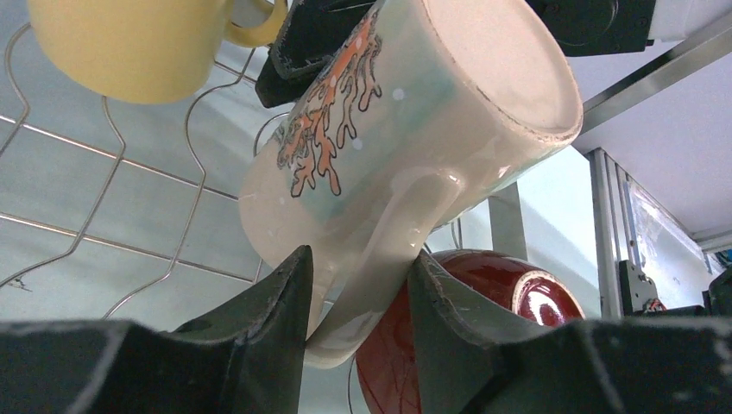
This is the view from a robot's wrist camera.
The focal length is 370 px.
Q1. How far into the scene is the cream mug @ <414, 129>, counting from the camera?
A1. 10.3 centimeters

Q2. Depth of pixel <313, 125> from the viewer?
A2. 12.8 centimeters

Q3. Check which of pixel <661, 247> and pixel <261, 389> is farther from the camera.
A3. pixel <661, 247>

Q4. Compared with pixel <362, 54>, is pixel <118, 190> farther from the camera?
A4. yes

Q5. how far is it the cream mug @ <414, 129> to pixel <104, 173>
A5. 19.3 centimeters

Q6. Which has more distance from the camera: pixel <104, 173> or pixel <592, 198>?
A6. pixel <592, 198>

